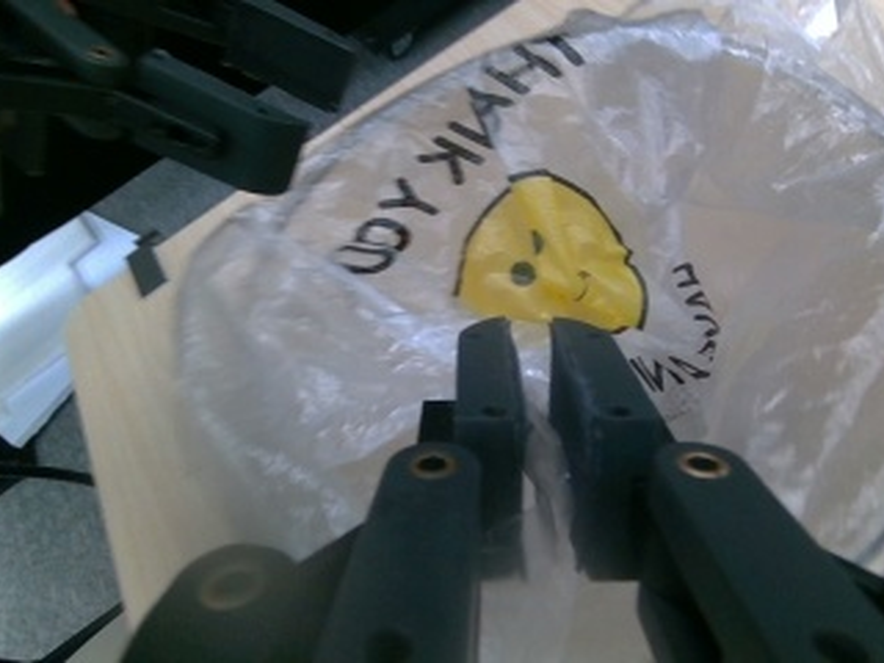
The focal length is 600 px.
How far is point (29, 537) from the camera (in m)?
1.160
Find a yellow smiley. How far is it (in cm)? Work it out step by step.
Pixel: (551, 255)
Opposite edges: (467, 239), (629, 256)
Size in pixels = sqrt((629 - 467)**2 + (256 - 239)**2) = 163 px
Actual size ~ 4.7 cm
Depth = focal length * actual size / size in pixels = 600 * 4.7 / 163 = 17.3 cm
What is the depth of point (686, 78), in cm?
16.4
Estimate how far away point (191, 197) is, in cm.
150.9
